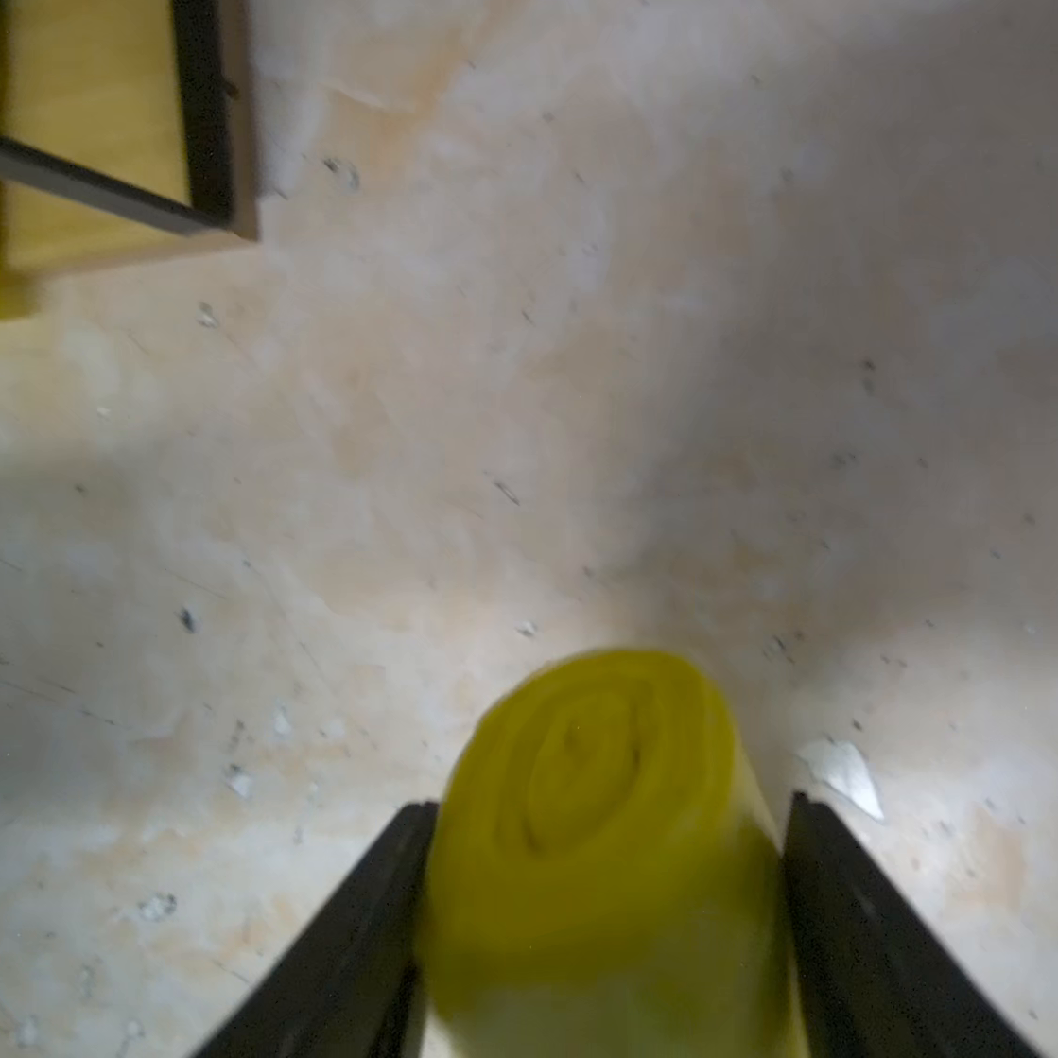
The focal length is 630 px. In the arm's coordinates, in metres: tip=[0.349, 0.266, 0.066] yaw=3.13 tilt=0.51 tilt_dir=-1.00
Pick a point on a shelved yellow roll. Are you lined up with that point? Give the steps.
Shelved yellow roll: at (600, 933)
Going straight down, the gripper lands at: (600, 837)
Error right in the image: about 0.007 m
Error up in the image: about 0.005 m, after correcting for the viewing angle (in raw pixels, the point is below the landing spot)
Image right, in the arm's axes = (cos(yaw), sin(yaw)) = (cos(3.13), sin(3.13)) = (-1.000, 0.012)
Image up, in the arm's axes = (-sin(yaw), cos(yaw)) = (-0.012, -1.000)
Move = error right * image right + error up * image up = 0.007 * (-1.000, 0.012) + 0.005 * (-0.012, -1.000) = (-0.007, -0.005) m
Target = tip + move = (0.349, 0.266) + (-0.007, -0.005) = (0.342, 0.261) m
Length of the move = sqrt((-0.007)^2 + (-0.005)^2) = 0.009 m
Lined up (within 0.02 m)? 0.009 < 0.02, so yes
